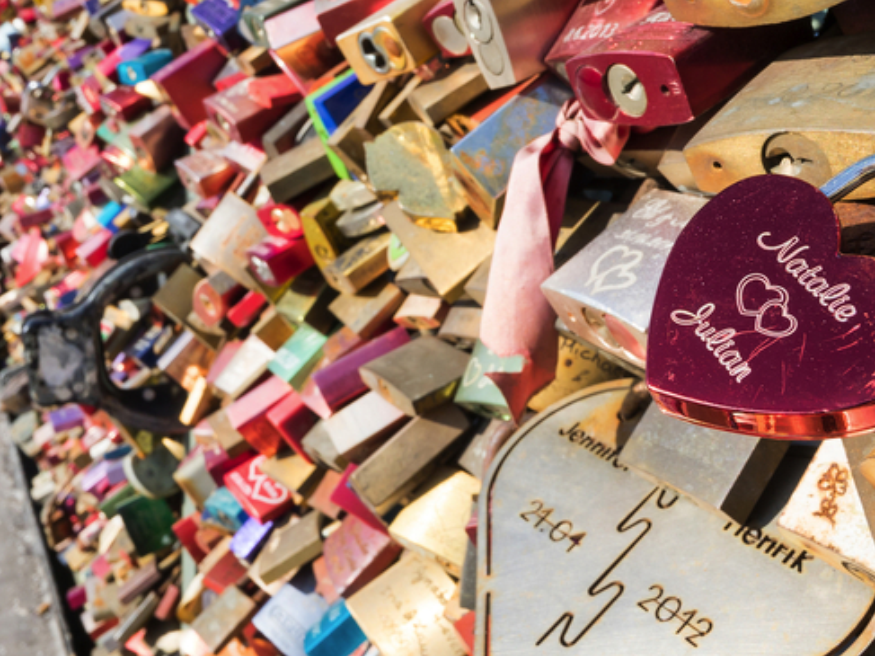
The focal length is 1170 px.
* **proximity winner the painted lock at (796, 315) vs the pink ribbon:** the painted lock
